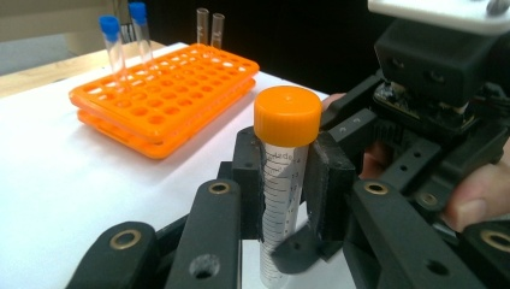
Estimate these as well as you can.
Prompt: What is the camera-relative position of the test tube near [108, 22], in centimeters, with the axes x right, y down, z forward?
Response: (-13.6, -11.4, 24.1)

